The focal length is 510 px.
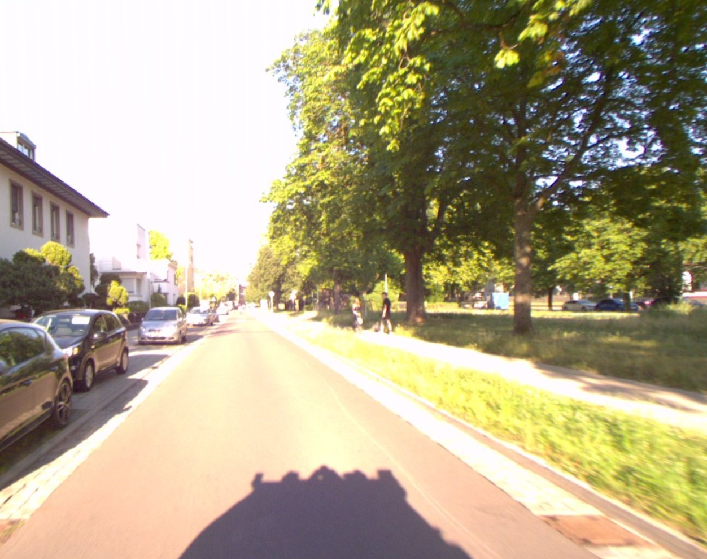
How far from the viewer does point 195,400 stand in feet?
28.2

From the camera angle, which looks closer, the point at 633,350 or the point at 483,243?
the point at 633,350

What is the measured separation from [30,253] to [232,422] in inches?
601

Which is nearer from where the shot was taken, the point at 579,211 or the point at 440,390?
the point at 440,390

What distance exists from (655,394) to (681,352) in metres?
6.86

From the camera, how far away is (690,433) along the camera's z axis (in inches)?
298

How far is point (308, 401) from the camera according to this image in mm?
9915

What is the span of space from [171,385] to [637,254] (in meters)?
44.8

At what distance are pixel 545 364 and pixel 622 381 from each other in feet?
7.63

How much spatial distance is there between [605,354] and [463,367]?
11.6 feet

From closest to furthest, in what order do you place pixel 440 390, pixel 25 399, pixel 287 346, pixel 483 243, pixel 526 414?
pixel 25 399, pixel 526 414, pixel 440 390, pixel 287 346, pixel 483 243

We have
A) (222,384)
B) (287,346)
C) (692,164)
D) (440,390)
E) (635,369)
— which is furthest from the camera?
(287,346)

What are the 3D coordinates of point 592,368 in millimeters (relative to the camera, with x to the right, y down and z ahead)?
(4723, 1914, 12132)

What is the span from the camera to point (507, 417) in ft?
26.5

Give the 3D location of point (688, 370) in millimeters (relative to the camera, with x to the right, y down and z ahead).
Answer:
(6191, 1834, 11683)

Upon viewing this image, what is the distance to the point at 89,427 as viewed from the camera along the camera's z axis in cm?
657

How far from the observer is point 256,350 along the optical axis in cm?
2151

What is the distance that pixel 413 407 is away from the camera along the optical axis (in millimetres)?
8871

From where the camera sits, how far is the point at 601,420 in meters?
8.35

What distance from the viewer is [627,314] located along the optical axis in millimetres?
51432

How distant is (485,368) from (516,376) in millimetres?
1485

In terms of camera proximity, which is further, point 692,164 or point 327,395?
point 692,164

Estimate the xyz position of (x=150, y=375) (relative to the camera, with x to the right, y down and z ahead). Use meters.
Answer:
(-4.90, 2.29, 11.41)
